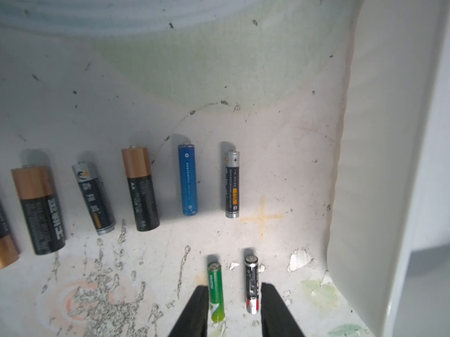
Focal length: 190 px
[request] If I wanted my jaws lined up with the green battery at (215, 267), how far would I slide sideways? In centimeters, please. Return JSON. Use signs: + is right.
[reply] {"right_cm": -1.5}
[request] Along the approach direction, how far is the green battery at (215, 267) past the fingertips? In centimeters, please. Return JSON.
[reply] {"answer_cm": 3.2}
